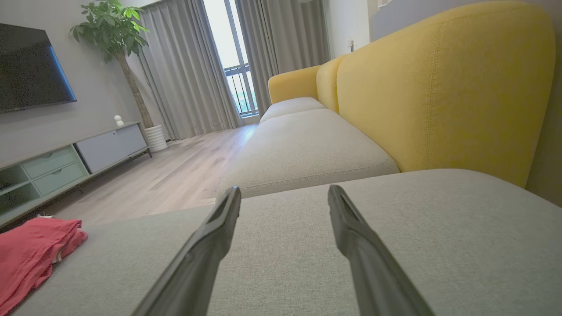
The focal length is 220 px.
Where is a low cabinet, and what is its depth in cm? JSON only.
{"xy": [70, 164], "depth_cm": 185.5}
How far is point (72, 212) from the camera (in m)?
1.655
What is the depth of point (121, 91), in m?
2.996
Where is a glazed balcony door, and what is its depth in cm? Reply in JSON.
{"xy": [237, 83], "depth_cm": 366.3}
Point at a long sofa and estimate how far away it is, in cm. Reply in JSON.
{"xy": [307, 145], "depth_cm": 76.5}
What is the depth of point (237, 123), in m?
3.755
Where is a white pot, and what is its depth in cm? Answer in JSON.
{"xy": [156, 137], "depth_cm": 309.5}
